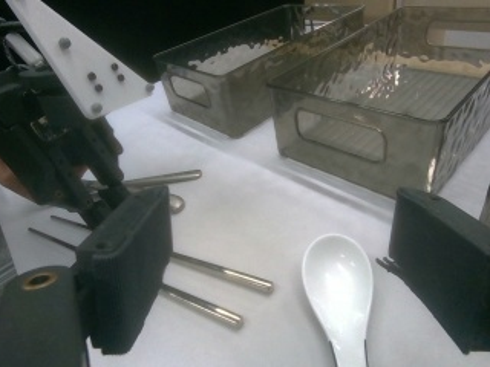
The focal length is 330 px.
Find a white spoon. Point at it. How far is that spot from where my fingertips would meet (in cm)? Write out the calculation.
Where the fingertips would meet: pixel (277, 203), depth ≈ 11.2 cm
White spoon: pixel (337, 272), depth ≈ 21.6 cm
Ahead = object depth - fingertip depth = 21.6 - 11.2 = 10.4 cm
Right of the fingertips ≈ 4.8 cm
Down from the fingertips ≈ 5.2 cm
Straight-line distance = sqrt(ahead^2 + right^2 + down^2) = sqrt(10.4^2 + 4.8^2 + 5.2^2) = 12.6 cm
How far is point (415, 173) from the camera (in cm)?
23.5
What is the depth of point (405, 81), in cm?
41.6
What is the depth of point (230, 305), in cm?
21.8
